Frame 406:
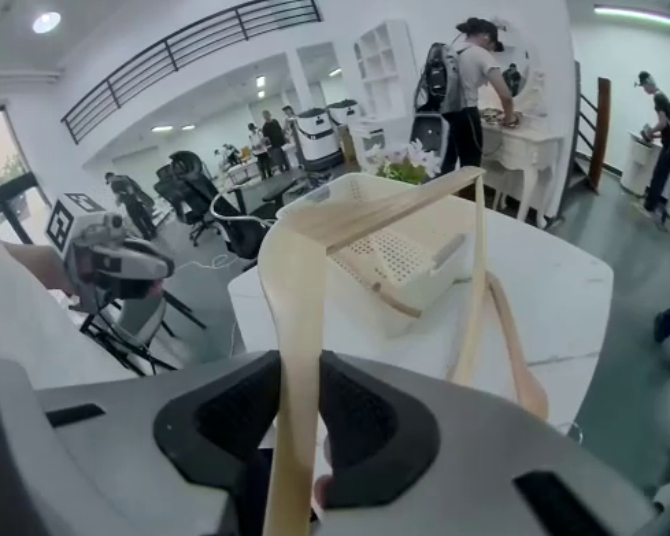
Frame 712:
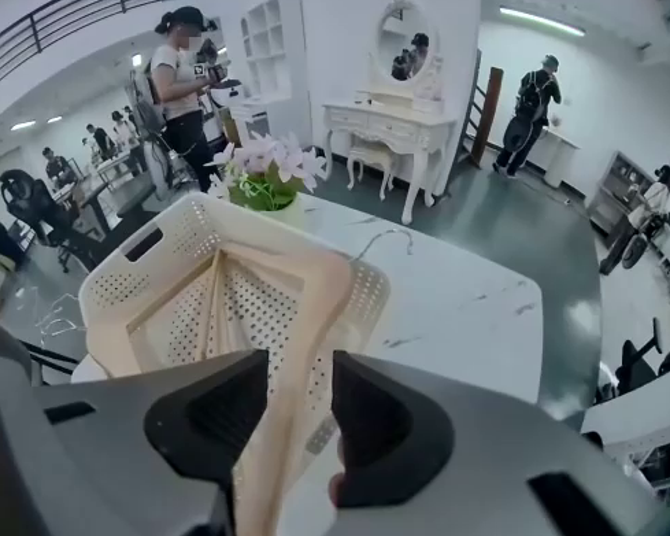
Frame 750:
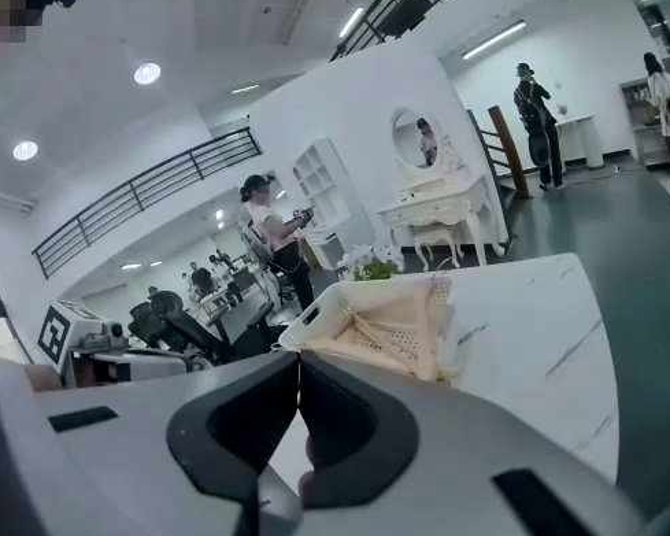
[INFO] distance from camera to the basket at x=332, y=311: 61cm
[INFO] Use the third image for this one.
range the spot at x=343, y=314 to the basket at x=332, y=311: 4cm
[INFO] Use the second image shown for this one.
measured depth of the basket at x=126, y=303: 23cm
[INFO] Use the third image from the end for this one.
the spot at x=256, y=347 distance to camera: 39cm
